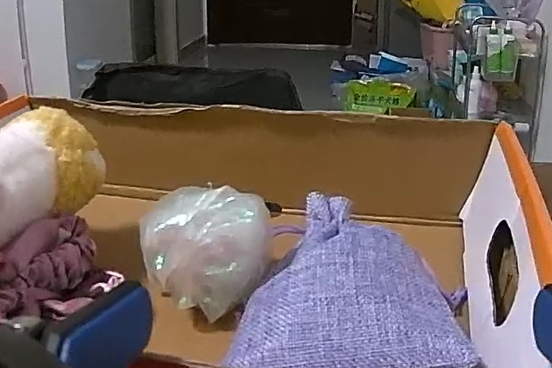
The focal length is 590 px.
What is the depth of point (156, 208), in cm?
26.8
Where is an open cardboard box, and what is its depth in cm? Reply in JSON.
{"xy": [533, 202], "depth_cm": 23.6}
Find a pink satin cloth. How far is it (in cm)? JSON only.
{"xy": [43, 267], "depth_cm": 23.4}
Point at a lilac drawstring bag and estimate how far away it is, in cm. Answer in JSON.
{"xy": [351, 305], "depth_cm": 21.9}
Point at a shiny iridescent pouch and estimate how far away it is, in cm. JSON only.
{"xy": [206, 239], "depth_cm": 24.3}
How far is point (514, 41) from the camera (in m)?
1.732
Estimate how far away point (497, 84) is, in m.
1.855
